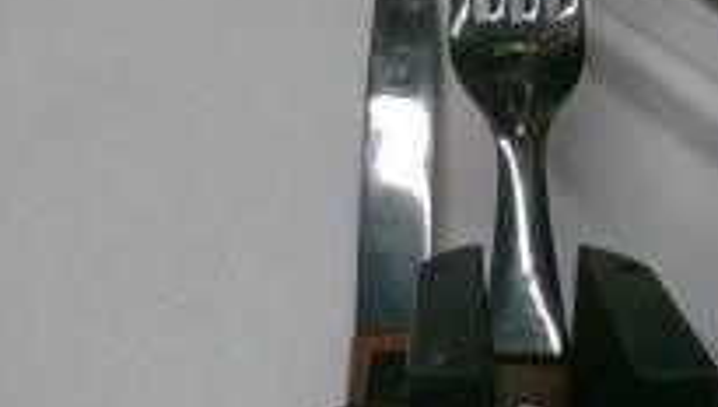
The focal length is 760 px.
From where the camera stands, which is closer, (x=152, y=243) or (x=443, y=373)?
(x=443, y=373)

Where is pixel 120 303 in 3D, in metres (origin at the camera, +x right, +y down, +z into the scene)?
(-0.043, 0.019, 0.146)

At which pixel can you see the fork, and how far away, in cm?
(516,61), 12.2 cm

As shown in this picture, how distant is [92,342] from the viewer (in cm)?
14.3

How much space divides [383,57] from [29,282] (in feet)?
0.271

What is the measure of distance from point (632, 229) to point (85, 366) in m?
0.102

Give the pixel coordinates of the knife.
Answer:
[401, 128]

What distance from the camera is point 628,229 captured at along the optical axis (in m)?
0.137

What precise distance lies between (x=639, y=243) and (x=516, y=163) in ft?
0.130

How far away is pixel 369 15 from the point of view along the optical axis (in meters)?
0.172

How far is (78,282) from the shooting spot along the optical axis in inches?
5.91

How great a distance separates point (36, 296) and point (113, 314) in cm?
1.6

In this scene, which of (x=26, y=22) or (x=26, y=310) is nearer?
(x=26, y=310)

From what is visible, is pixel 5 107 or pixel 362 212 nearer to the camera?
pixel 362 212

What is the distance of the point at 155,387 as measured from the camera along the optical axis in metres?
0.136

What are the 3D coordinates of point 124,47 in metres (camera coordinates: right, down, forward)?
(-0.052, -0.035, 0.180)

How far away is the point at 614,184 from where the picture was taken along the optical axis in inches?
5.59

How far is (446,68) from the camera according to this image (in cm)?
16.2

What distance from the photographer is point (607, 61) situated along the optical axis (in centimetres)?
15.6
